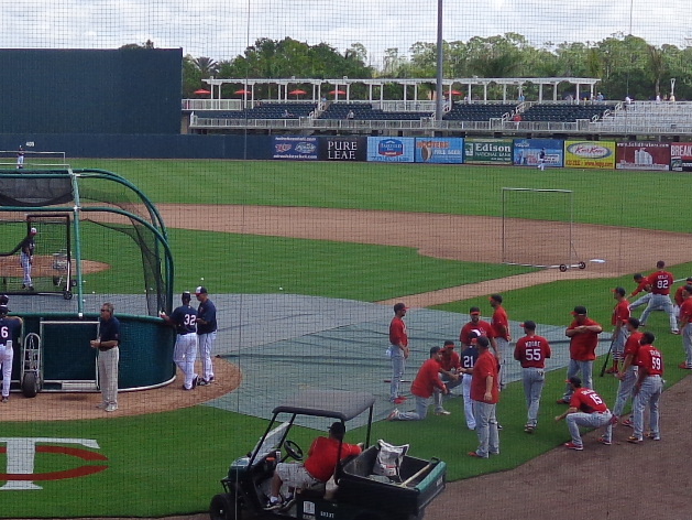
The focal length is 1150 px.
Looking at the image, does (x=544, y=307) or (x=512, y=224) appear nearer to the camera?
(x=544, y=307)

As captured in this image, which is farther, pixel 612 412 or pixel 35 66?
pixel 35 66

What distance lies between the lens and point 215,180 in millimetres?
51146

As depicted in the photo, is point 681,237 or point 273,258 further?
point 681,237

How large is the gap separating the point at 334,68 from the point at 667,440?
64.3 feet

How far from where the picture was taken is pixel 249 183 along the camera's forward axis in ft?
167

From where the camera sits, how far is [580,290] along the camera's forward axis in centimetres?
2726

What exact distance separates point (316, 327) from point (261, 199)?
24.8m

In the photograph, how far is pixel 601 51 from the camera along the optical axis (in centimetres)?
2029

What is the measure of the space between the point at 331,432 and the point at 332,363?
23.1 feet

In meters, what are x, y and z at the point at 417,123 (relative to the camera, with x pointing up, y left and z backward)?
(6.10, -3.00, -53.08)

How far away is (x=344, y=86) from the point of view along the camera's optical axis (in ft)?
176

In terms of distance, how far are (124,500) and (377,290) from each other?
1449 centimetres

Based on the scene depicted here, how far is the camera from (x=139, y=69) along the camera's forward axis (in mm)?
42781

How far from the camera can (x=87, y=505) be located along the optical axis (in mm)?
11983

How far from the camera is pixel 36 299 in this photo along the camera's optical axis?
68.9ft

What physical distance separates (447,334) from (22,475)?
10.2m

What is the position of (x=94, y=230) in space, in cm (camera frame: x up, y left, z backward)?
(82, 733, -3313)

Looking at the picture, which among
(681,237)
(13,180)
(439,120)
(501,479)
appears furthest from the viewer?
(439,120)

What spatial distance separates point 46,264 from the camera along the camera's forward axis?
83.4ft

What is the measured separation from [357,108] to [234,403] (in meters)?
39.1

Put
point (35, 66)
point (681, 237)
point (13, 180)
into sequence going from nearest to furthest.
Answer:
point (13, 180) < point (35, 66) < point (681, 237)

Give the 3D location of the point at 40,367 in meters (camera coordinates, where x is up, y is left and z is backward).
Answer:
(-1.57, 4.36, -16.16)
